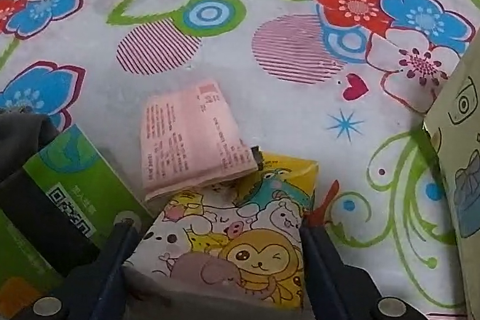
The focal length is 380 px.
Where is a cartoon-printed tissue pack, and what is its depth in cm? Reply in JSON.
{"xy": [216, 270], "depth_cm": 9.8}
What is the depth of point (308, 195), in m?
0.132
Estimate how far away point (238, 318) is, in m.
0.093
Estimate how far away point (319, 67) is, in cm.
20.7
